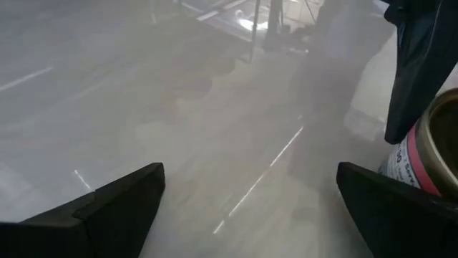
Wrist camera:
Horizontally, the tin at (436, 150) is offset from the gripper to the right.
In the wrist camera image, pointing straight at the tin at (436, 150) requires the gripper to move up.
